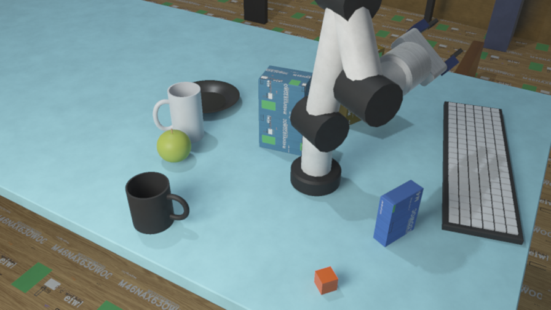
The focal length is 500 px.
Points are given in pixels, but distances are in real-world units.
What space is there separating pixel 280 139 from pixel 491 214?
421 mm

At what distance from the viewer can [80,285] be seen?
158.2 centimetres

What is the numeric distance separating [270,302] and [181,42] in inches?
37.75

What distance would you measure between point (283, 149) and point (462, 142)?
37.7cm

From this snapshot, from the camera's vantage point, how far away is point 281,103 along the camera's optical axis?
0.968 metres

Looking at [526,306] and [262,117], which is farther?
[526,306]

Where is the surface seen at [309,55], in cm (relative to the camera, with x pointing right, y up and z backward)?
(9.5, 28.4, -141.2)

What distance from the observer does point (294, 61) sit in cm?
137.9

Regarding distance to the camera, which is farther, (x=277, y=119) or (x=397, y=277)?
(x=277, y=119)

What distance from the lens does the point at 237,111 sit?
116.4cm

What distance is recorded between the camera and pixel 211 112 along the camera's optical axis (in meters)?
1.126

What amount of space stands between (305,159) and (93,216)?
39.0cm

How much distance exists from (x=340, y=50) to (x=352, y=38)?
0.032m

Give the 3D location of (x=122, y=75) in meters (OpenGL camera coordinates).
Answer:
(-0.403, 0.209, -1.304)

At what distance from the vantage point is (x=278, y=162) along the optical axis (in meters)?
1.010

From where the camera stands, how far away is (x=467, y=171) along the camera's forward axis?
96.4 cm

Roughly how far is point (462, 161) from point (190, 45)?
84.7cm

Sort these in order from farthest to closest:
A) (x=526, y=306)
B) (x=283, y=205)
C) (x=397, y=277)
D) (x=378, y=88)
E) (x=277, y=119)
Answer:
1. (x=526, y=306)
2. (x=277, y=119)
3. (x=283, y=205)
4. (x=397, y=277)
5. (x=378, y=88)

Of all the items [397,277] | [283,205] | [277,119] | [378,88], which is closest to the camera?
[378,88]

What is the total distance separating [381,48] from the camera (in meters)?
1.053

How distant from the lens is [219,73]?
1317mm

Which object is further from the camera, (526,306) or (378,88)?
(526,306)

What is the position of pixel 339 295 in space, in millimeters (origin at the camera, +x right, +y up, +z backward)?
(96, -211, -746)
